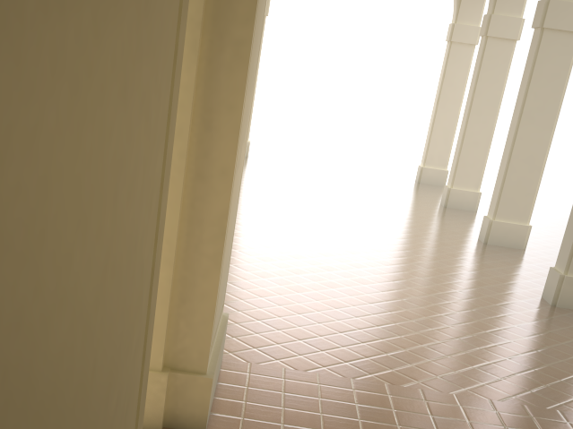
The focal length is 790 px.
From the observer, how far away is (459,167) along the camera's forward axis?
17.9 meters

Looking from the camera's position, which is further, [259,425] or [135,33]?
[259,425]

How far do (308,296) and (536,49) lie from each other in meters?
6.93

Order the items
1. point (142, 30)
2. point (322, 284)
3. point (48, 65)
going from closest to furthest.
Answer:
1. point (48, 65)
2. point (142, 30)
3. point (322, 284)

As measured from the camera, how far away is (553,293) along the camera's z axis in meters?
10.6

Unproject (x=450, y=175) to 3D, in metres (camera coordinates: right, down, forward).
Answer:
(3.63, -0.82, 18.27)

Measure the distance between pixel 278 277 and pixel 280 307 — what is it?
50.9 inches

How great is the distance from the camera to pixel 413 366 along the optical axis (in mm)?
7347

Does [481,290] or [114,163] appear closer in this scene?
[114,163]

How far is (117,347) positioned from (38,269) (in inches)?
24.3

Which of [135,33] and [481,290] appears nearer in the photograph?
[135,33]

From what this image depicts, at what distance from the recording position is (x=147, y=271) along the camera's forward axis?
172cm

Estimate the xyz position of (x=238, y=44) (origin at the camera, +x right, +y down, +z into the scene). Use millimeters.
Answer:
(-290, -992, 4888)

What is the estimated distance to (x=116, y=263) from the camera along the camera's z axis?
1328 millimetres

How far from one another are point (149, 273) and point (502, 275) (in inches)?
425

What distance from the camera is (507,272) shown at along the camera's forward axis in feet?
39.9

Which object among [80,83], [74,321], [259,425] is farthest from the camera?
[259,425]

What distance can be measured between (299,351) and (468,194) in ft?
37.9

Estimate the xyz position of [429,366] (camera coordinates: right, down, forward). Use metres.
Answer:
(1.35, 1.43, 7.42)

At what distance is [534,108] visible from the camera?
13930mm

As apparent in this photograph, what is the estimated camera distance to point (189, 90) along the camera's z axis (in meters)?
4.83

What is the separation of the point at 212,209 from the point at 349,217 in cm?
999

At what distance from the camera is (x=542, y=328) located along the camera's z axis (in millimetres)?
9382
